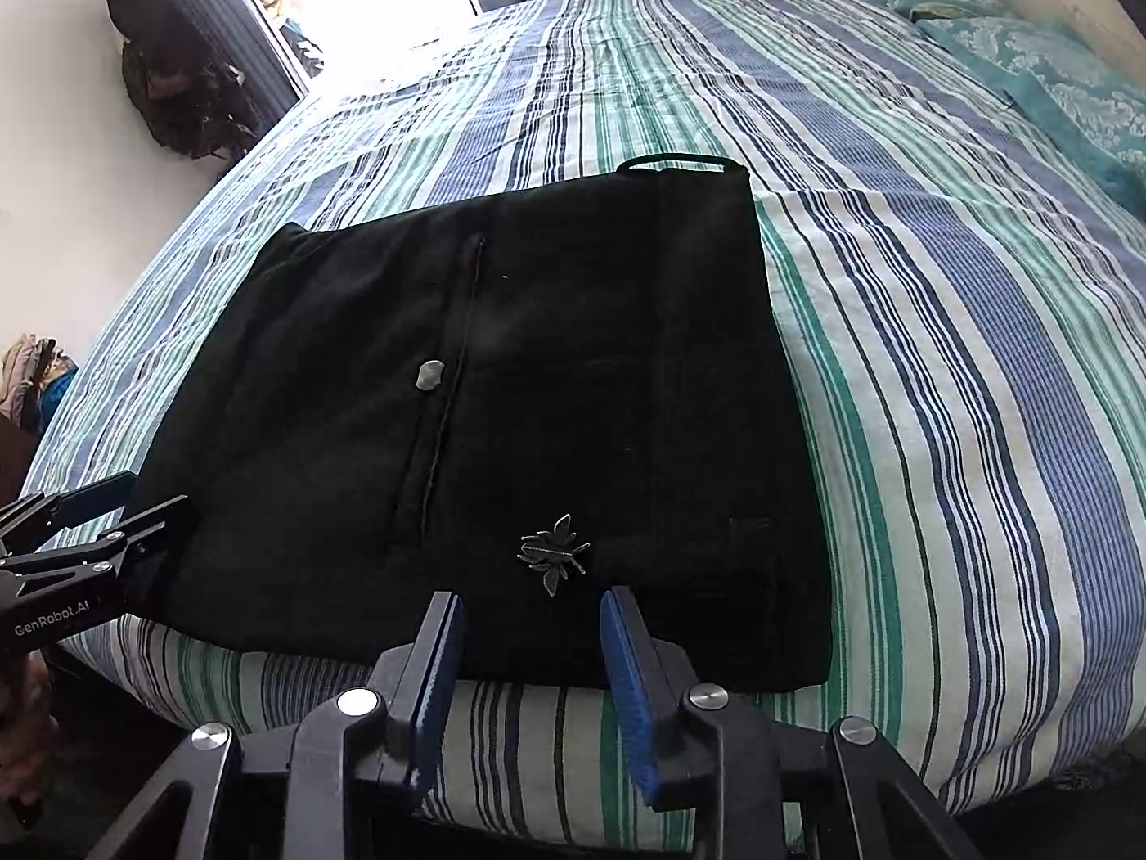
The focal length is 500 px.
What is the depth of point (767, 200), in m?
0.24
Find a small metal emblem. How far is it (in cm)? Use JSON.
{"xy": [554, 552], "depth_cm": 12.8}
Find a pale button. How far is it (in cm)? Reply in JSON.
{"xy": [429, 374], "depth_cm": 16.2}
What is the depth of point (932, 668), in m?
0.11
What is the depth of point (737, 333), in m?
0.13
